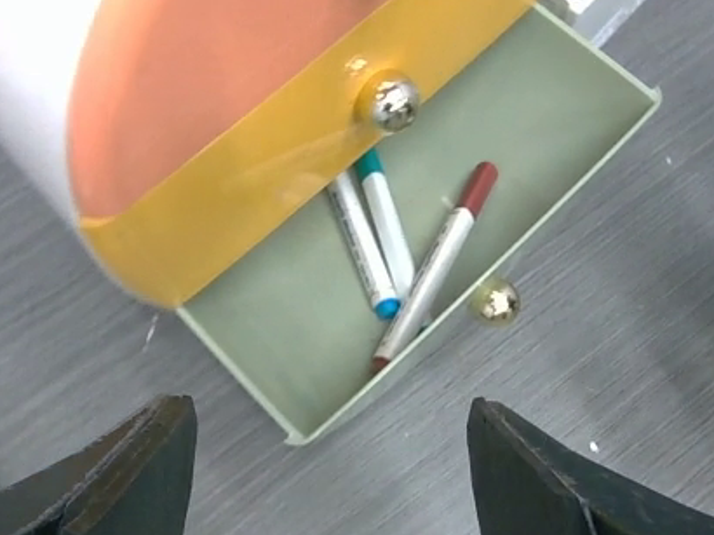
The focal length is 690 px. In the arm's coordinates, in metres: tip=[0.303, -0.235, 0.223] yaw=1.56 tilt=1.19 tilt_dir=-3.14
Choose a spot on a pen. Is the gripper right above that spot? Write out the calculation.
Pen: pixel (446, 246)
Going straight down, the gripper lands at: (346, 491)
Gap right in the image ≈ 0.050 m
Gap up in the image ≈ 0.112 m
Image right, in the arm's axes = (cos(yaw), sin(yaw)) = (cos(1.56), sin(1.56)) = (0.011, 1.000)
Image up, in the arm's axes = (-sin(yaw), cos(yaw)) = (-1.000, 0.011)
Move = gap right · image right + gap up · image up = 0.050 · (0.011, 1.000) + 0.112 · (-1.000, 0.011) = (-0.111, 0.051) m
Goal = tip + move = (0.303, -0.235) + (-0.111, 0.051) = (0.192, -0.184) m
Length of the move = √((-0.111)² + 0.051²) = 0.122 m
Lined up (within 0.02 m)? 0.122 ≥ 0.02, so no
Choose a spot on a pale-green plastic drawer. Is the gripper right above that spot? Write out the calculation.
Pale-green plastic drawer: pixel (544, 107)
Going straight down, the gripper lands at: (346, 491)
Gap right in the image ≈ 0.097 m
Gap up in the image ≈ 0.173 m
Image right, in the arm's axes = (cos(yaw), sin(yaw)) = (cos(1.56), sin(1.56)) = (0.011, 1.000)
Image up, in the arm's axes = (-sin(yaw), cos(yaw)) = (-1.000, 0.011)
Move = gap right · image right + gap up · image up = 0.097 · (0.011, 1.000) + 0.173 · (-1.000, 0.011) = (-0.172, 0.099) m
Goal = tip + move = (0.303, -0.235) + (-0.172, 0.099) = (0.131, -0.136) m
Length of the move = √((-0.172)² + 0.099²) = 0.198 m
Lined up (within 0.02 m)? 0.198 ≥ 0.02, so no
